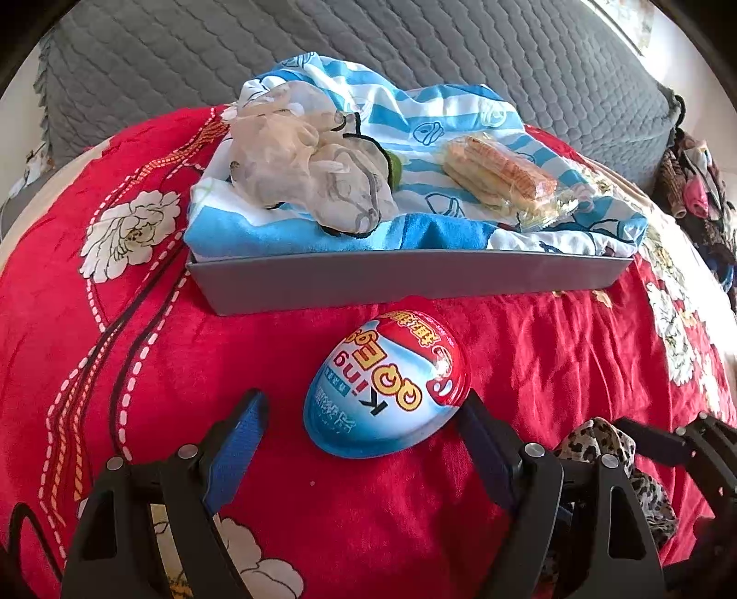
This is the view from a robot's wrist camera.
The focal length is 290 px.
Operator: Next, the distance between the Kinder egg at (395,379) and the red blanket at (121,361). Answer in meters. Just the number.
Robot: 0.132
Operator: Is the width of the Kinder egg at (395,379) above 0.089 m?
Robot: No.
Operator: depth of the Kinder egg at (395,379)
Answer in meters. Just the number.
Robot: 0.087
